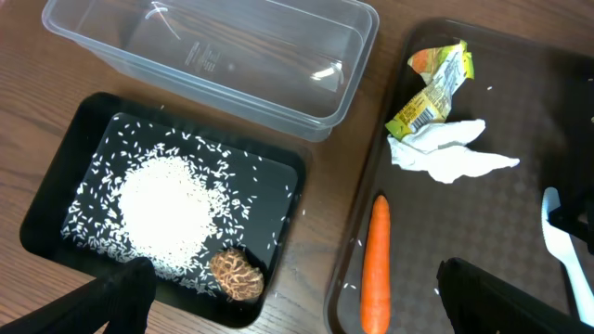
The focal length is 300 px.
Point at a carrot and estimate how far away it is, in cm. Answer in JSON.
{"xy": [376, 306], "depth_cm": 29.9}
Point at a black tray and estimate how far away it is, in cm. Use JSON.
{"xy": [236, 314], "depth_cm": 32.2}
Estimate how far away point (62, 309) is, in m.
0.061
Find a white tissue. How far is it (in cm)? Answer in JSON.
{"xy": [432, 151], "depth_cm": 32.6}
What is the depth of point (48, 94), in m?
0.388
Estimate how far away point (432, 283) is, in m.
0.326
